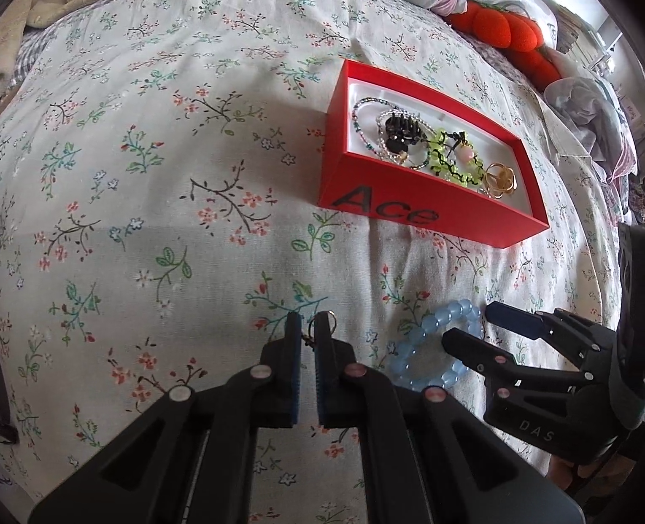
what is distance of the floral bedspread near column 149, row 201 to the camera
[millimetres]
Roughly 127 mm.
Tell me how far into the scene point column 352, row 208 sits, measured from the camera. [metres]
Point column 352, row 208 sits about 0.16 m away.
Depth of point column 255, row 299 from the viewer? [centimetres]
I'd say 14 cm.
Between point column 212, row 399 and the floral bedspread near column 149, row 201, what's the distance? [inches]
~5 in
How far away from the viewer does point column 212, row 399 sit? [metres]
Close to 0.06 m.
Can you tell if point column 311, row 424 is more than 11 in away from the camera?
no
